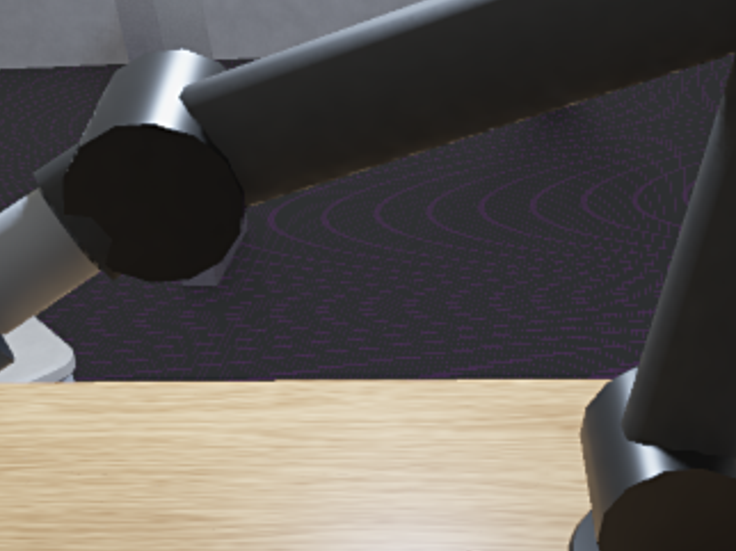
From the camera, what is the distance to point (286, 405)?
4.014 feet

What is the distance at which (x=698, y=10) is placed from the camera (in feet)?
2.44

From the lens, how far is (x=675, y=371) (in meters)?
0.85

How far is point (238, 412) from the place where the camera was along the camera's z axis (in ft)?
4.02
